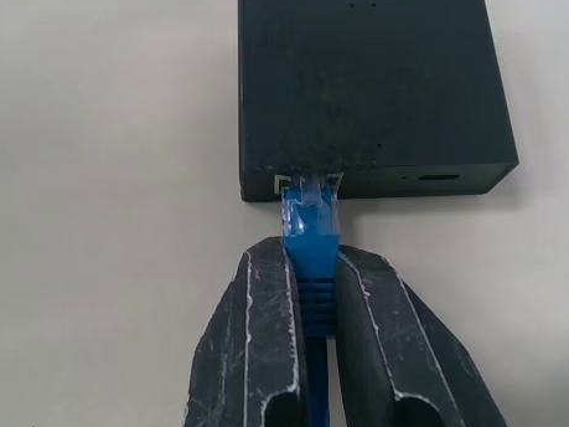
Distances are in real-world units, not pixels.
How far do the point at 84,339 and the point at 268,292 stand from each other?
0.163 feet

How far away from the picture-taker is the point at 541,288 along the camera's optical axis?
104 millimetres

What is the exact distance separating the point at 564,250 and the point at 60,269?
109 millimetres

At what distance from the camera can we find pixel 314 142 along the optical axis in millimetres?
95

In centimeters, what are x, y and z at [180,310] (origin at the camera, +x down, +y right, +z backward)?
(2.0, -2.2, -10.2)

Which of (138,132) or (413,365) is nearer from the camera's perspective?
(413,365)

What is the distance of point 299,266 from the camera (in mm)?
87

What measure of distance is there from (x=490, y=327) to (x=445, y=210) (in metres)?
0.026

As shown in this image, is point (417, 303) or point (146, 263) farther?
point (146, 263)

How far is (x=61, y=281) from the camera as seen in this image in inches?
4.08

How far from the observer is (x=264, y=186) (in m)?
0.099

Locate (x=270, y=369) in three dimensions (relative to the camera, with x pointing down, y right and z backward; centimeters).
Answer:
(1.9, -0.2, -6.0)

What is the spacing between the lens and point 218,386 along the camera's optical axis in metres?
0.060

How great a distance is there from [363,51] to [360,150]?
2.2cm

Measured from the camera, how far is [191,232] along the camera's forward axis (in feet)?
0.350

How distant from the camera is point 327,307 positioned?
3.42 inches

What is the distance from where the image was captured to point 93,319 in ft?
0.333

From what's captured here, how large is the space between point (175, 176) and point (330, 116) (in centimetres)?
3.8

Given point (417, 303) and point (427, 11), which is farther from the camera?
point (427, 11)

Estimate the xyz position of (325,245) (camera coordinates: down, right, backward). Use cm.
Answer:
(0.6, 0.7, -8.6)
